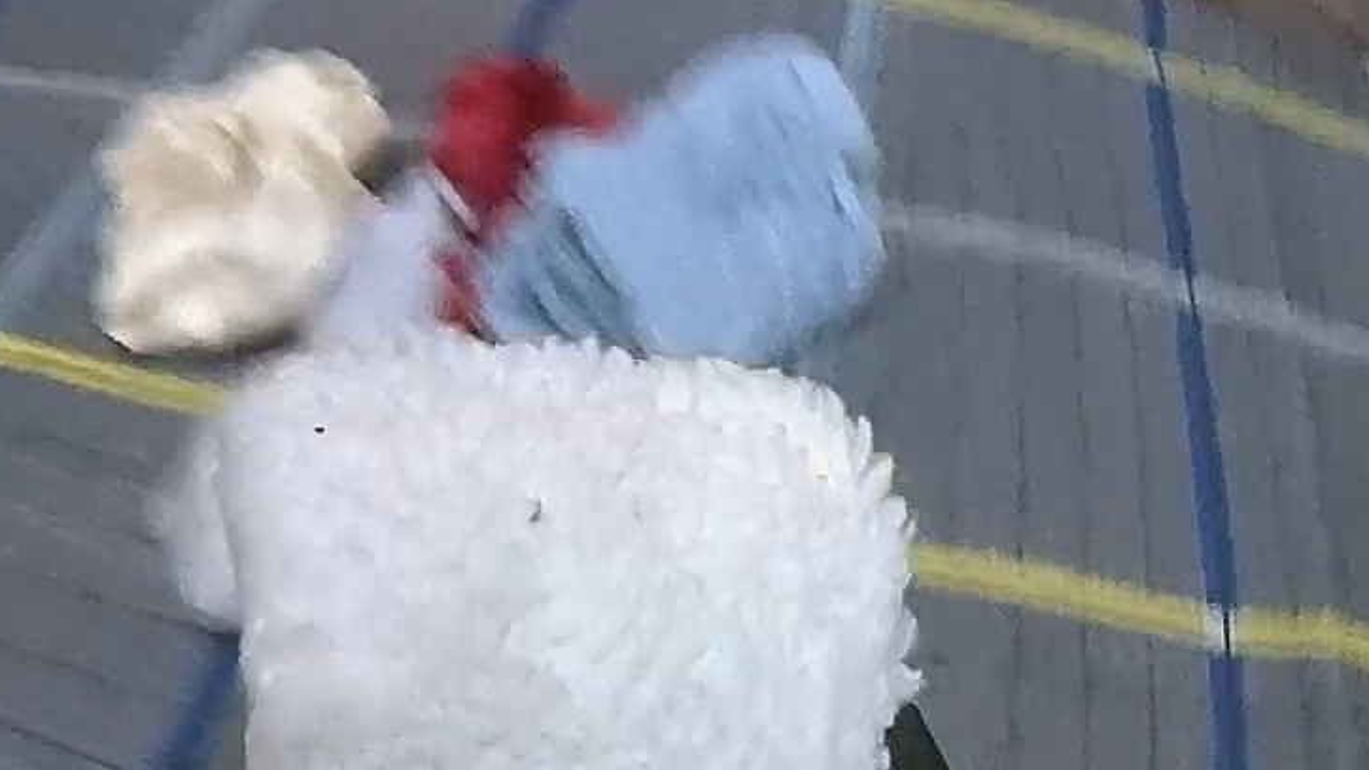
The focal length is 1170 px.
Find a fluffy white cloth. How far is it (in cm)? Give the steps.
Position in the image: (571, 685)
Endpoints: (242, 687), (911, 696)
Size in the image = √((911 - 242)² + (696 - 687)²) = 669 px
Physical size ≈ 5.6 cm
Depth = focal length × physical size / size in the image = 1170 × 5.6 / 669 = 9.8 cm
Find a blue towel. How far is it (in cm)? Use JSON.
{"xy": [713, 222], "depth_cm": 23.0}
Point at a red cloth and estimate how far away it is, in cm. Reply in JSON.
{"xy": [496, 127], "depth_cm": 26.4}
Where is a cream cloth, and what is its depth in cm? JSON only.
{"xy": [231, 212], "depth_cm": 26.5}
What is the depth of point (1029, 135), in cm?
33.5
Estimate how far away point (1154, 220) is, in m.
0.318
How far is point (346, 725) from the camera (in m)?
0.087
